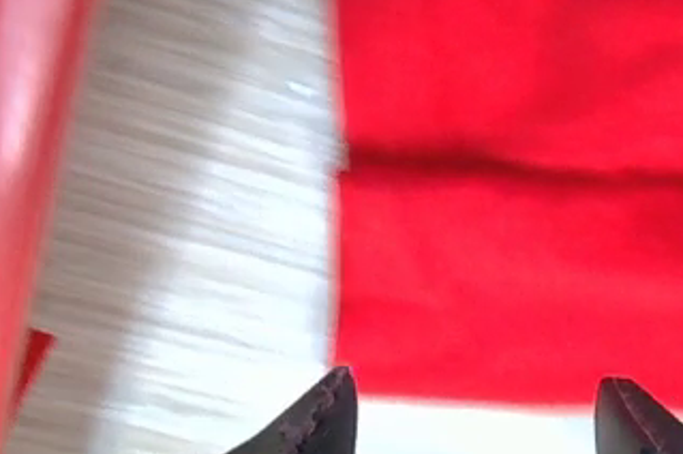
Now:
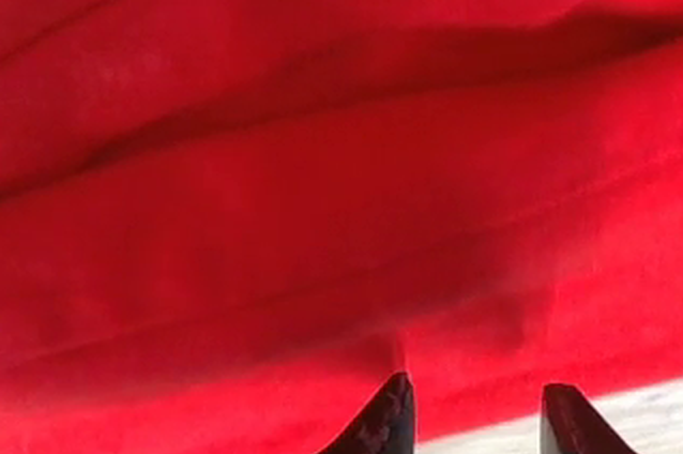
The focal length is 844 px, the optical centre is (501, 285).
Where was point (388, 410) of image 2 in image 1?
on the gripper
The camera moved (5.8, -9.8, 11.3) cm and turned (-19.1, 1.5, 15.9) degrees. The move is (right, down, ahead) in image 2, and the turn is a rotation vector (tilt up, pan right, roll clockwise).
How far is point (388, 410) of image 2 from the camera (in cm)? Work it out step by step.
In image 1: it moves with the camera, so can't triangulate
Estimated depth ≈ 12.2 cm
